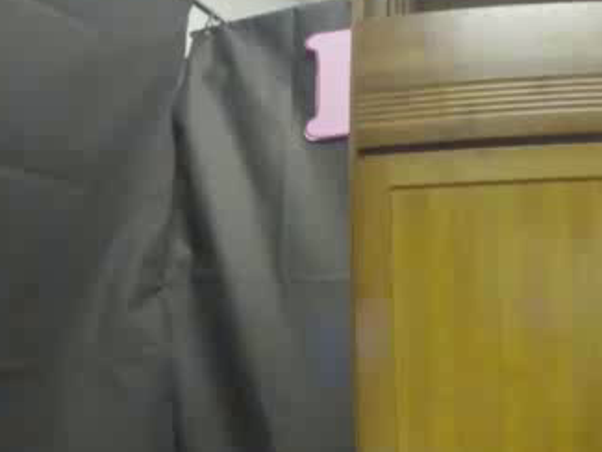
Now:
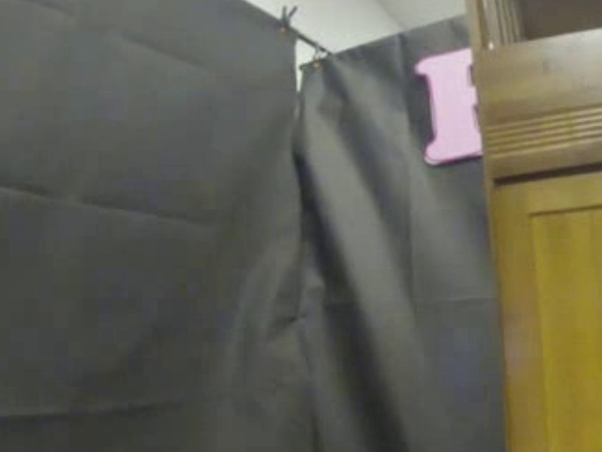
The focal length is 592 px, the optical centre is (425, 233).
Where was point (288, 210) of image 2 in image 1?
[161, 177]
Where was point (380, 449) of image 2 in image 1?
[236, 416]
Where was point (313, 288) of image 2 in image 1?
[181, 258]
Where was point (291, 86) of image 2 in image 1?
[179, 51]
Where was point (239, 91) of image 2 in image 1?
[123, 51]
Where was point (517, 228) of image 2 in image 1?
[376, 201]
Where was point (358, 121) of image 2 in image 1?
[242, 92]
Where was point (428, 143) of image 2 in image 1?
[309, 119]
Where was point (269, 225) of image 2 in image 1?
[139, 188]
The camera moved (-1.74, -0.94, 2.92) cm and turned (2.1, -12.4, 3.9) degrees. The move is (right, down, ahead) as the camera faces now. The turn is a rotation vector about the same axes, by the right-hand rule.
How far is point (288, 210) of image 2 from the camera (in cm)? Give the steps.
Match in image 1: (161, 177)
Lens distortion: too large to triangulate
Estimated depth ≈ 118.2 cm
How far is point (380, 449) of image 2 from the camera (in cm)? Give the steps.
Match in image 1: (236, 416)
Lens distortion: too large to triangulate
Estimated depth ≈ 106.0 cm
